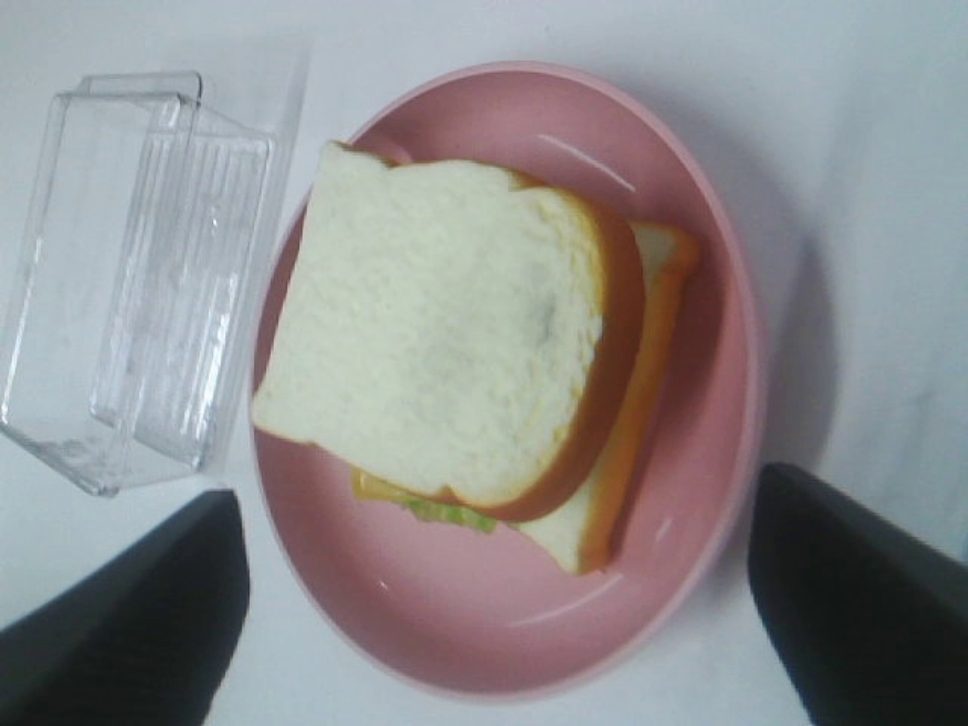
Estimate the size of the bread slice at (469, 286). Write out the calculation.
Physical span ≈ 9.6 cm
Edge pixels: (412, 492), (503, 168)
Apparent span = √((503 − 412)² + (492 − 168)²) = 337 px
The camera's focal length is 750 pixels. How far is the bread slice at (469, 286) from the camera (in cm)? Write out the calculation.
Distance from the camera = focal length × physical span / apparent span = 750 × 9.6 / 337 = 21.4 cm
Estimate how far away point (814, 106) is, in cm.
21.9
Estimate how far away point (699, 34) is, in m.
0.241
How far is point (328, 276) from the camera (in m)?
0.251
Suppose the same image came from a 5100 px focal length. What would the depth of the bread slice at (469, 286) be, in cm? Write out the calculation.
Distance from the camera = focal length × physical span / apparent span = 5100 × 9.6 / 337 = 145.3 cm
